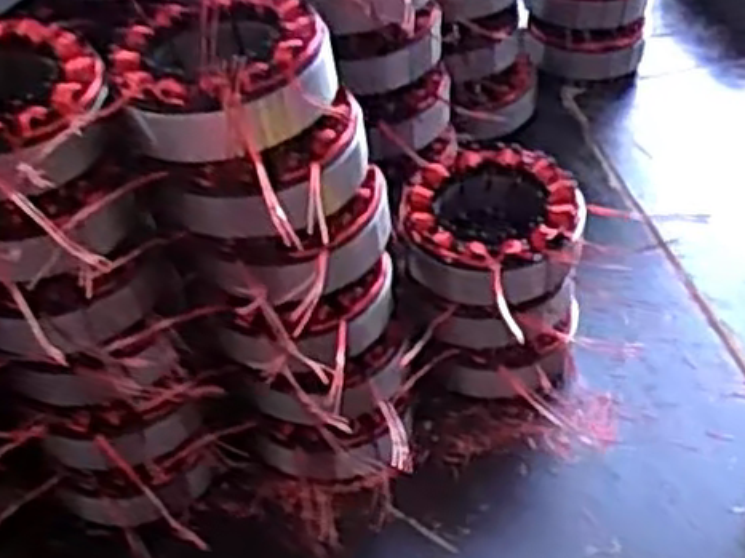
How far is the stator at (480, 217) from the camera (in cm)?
53.8
